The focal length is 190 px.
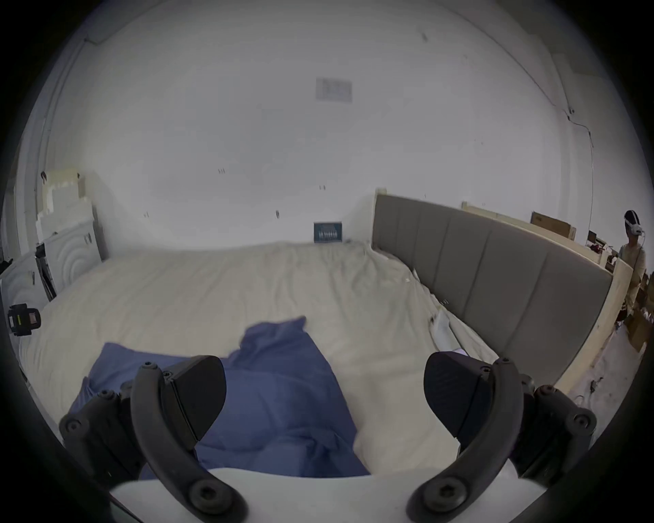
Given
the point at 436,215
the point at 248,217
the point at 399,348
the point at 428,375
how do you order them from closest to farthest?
the point at 428,375
the point at 399,348
the point at 436,215
the point at 248,217

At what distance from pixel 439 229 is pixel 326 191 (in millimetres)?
748

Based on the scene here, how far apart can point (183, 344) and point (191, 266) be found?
1.816ft

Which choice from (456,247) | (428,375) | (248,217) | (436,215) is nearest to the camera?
(428,375)

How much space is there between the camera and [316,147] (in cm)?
99.9

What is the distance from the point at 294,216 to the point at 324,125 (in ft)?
1.90

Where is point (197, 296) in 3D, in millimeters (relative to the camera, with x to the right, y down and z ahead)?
(-449, 120, 566)

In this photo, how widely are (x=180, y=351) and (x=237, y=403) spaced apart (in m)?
0.21

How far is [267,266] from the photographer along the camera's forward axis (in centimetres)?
81.6

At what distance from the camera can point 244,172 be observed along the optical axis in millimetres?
985

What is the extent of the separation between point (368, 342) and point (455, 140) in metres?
1.56

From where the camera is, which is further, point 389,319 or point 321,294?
point 321,294

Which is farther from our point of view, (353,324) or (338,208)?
(338,208)

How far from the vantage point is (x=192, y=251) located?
1.01 meters

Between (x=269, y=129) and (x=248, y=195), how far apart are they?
1.354 ft

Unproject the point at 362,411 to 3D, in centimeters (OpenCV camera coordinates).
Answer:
(6.3, 26.4, 27.2)

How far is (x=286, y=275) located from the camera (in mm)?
732

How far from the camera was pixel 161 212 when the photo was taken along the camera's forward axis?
949 mm

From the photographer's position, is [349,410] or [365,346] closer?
[349,410]

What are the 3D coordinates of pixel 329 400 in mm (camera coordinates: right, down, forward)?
(4, 245, 285)

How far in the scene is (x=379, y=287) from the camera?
64.7 centimetres

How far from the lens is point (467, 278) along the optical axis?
42.6 cm

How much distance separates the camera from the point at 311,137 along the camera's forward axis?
38.22 inches
